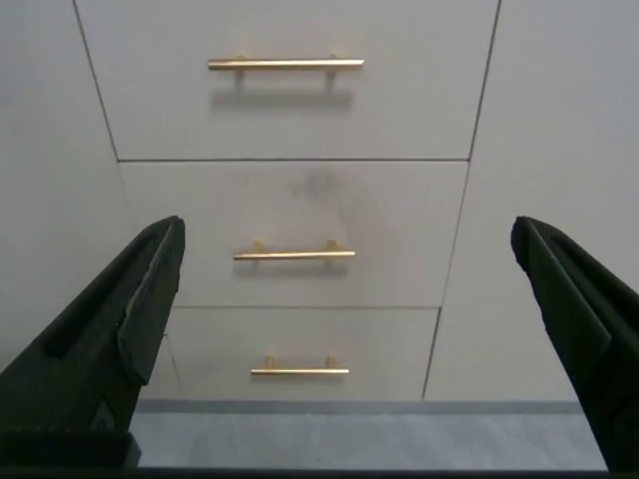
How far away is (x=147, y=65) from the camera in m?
0.410

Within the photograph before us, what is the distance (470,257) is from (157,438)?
0.598m

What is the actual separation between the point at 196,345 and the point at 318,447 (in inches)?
10.93

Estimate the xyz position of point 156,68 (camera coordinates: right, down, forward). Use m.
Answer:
(-0.154, -0.162, 0.411)

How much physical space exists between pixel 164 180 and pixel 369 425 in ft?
1.739

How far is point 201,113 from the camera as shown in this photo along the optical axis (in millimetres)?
436

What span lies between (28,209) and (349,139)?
37.9 cm

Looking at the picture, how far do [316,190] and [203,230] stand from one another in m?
0.144

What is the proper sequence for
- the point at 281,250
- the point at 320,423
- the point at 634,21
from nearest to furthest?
1. the point at 634,21
2. the point at 281,250
3. the point at 320,423

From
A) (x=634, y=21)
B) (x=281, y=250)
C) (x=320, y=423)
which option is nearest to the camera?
(x=634, y=21)

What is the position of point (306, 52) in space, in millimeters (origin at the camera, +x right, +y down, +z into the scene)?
(-11, -172, 401)

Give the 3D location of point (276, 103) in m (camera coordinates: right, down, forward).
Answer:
(-0.042, -0.134, 0.429)

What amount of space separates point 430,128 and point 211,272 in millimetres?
310

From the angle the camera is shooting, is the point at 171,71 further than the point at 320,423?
No

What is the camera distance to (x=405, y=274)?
539 millimetres

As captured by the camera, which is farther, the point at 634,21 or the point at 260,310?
the point at 260,310

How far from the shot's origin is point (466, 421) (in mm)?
742

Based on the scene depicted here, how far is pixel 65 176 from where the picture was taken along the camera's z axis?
478mm

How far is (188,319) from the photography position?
59.5 cm

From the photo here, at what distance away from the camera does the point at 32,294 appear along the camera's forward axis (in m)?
0.580

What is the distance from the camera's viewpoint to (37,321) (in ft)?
2.007

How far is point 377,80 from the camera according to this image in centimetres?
41.4
